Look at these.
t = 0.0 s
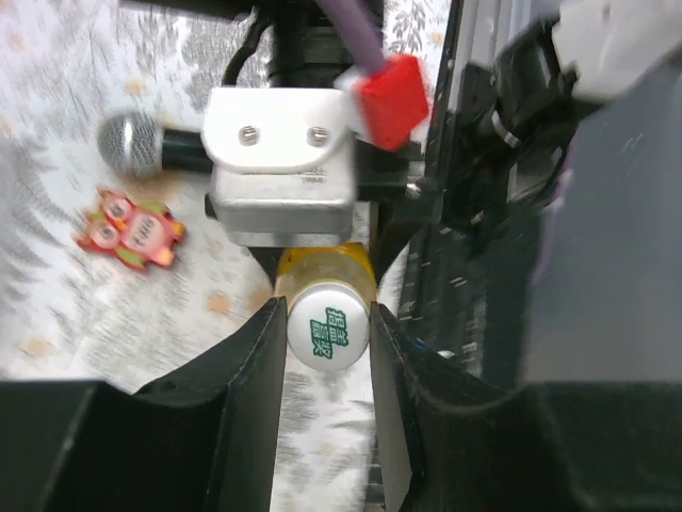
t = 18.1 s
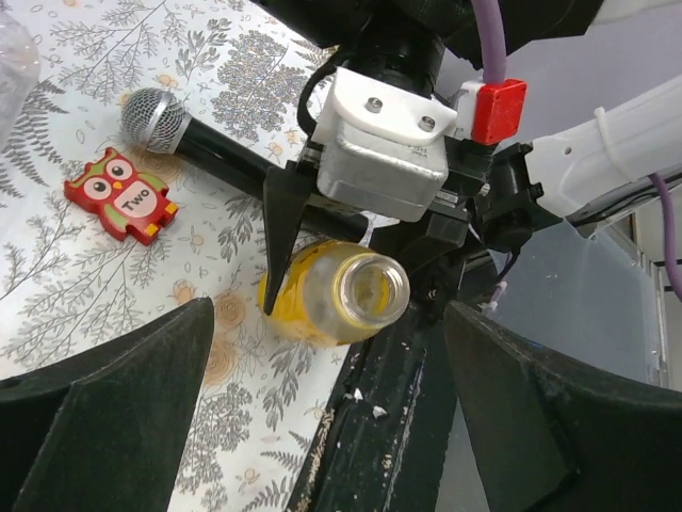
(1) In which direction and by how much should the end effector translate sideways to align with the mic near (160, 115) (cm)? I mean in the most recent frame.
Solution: Something like 13.1 cm to the left.
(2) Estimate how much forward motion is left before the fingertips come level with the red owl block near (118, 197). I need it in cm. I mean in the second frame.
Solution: 15.0 cm.
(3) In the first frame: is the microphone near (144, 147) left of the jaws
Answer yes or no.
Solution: Yes.
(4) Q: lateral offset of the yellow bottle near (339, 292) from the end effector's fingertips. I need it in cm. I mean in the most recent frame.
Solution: Something like 0.4 cm to the right.
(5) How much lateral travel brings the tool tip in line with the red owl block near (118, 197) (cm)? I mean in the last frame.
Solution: It's 15.9 cm to the left.
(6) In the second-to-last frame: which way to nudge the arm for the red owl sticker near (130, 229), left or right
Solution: I'd say left.
